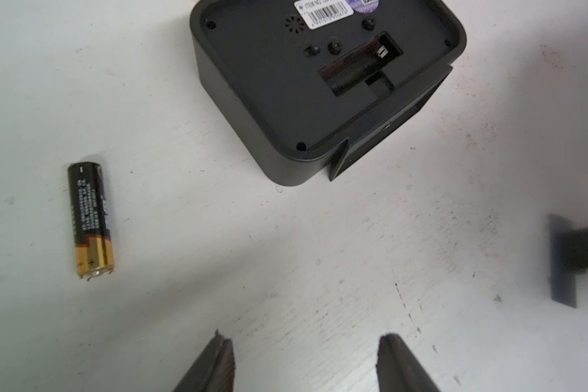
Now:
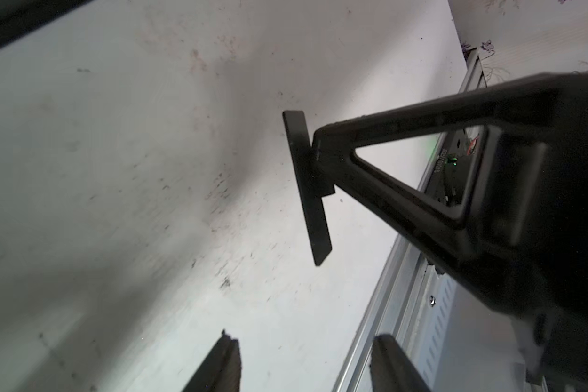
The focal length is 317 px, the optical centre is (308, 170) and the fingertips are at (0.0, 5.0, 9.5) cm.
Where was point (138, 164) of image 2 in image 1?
[439, 201]
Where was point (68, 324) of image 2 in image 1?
[408, 283]
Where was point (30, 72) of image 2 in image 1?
[392, 149]
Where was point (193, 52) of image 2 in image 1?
[467, 135]
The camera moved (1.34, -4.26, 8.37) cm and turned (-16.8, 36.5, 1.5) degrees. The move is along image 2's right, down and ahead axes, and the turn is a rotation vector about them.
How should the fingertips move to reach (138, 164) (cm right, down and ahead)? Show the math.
In image 1: (439, 201)
Lens distortion: small
Corrected for the turn = (439, 201) rotated by (16.8, -36.5, -1.5) degrees = (227, 104)
Disparity in x = 227 - 138 = 89 px
Pixels from centre = 227 - 308 = -81 px
Depth = (focal length * move right - pixels from centre * move ahead) / disparity = (317 * 1.34 - (-81) * 8.37) / 89 = (424.78 - (-677.97)) / 89 = 1102.75 / 89 = 12.4 cm
Right of the camera = (x - centre x) * depth / focal length = (138 - 308) * 12.4 / 317 = -6.6 cm
Down from the camera = (y - centre y) * depth / focal length = (164 - 170) * 12.4 / 317 = -0.2 cm
From the fingertips = (right, down, depth) - fingertips = (-6.6, -0.2, 12.4) - (0.0, 5.0, 9.5) = (-6.6, -5.2, 2.9) cm
Between the fingers? no
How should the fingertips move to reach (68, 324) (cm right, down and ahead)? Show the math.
In image 1: (408, 283)
Lens distortion: small
Corrected for the turn = (408, 283) rotated by (16.8, -36.5, -1.5) degrees = (199, 183)
Disparity in y = 183 - 324 = -141 px
Pixels from centre = 183 - 170 = 13 px
Depth = (focal length * move down - pixels from centre * move ahead) / disparity = (317 * (-4.26) - 13 * 8.37) / (-141) = (-1350.42 - 108.81) / (-141) = -1459.23 / (-141) = 10.3 cm
Right of the camera: about -7.8 cm
Down from the camera: about 4.7 cm
From the fingertips = (right, down, depth) - fingertips = (-7.8, 4.7, 10.3) - (0.0, 5.0, 9.5) = (-7.8, -0.3, 0.8) cm
Between the fingers? no
